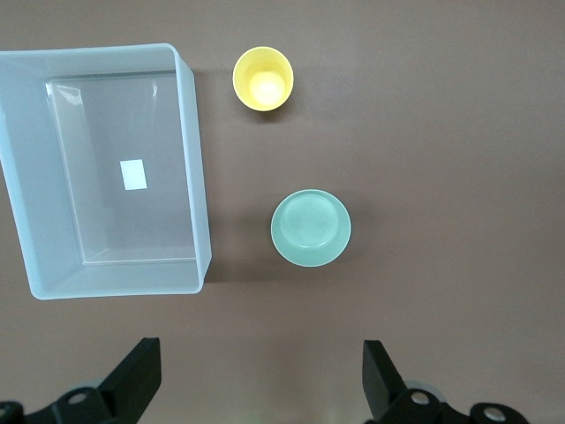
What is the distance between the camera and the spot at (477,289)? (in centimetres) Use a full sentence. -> Looking through the camera, the spot at (477,289) is about 58.4 centimetres away.
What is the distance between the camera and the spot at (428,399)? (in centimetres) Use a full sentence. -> Looking through the camera, the spot at (428,399) is about 10.2 centimetres away.
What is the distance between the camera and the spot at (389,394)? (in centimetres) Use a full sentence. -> Looking through the camera, the spot at (389,394) is about 11.2 centimetres away.
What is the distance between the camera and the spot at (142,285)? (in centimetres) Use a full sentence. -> Looking through the camera, the spot at (142,285) is about 48.8 centimetres away.
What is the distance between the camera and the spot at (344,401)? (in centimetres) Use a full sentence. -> Looking through the camera, the spot at (344,401) is about 63.9 centimetres away.
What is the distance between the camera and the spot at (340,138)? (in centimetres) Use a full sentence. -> Looking through the camera, the spot at (340,138) is about 52.5 centimetres away.
